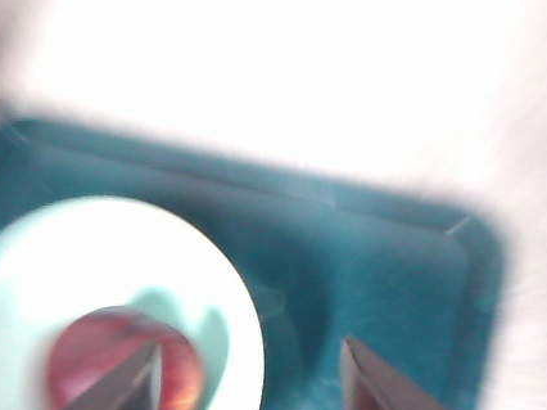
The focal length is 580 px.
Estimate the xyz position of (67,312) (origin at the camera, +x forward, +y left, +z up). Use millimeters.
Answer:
(259, 94, -49)

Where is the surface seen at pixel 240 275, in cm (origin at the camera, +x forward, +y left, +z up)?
(27.3, 1.6, -3.4)

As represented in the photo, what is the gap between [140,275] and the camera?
0.879 feet

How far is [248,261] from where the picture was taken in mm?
274

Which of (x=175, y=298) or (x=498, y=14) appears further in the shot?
(x=498, y=14)

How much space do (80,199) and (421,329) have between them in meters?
0.179

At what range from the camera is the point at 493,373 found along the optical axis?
250 millimetres

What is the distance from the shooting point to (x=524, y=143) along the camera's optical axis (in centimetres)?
27.6

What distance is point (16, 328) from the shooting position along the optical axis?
242 millimetres

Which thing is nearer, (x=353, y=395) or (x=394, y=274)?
(x=353, y=395)

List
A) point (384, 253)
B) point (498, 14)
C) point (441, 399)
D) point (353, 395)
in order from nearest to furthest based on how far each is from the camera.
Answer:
point (353, 395) < point (441, 399) < point (384, 253) < point (498, 14)

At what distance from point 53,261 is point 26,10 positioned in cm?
16.9

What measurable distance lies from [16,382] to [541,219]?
0.239 metres

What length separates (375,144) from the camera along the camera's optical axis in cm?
28.5

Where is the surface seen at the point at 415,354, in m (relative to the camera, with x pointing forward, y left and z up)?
(0.252, -0.061, -0.065)

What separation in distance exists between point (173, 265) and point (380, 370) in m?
0.173

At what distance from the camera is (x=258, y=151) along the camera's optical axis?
0.291 m

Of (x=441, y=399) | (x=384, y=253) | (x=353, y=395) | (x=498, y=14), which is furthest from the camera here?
(x=498, y=14)

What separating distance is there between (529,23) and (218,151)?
0.164m

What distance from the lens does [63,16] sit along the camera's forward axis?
13.08 inches

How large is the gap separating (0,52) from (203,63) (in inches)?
4.80

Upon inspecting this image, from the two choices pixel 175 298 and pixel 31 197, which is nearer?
pixel 175 298

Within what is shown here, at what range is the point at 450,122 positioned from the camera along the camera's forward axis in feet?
0.931
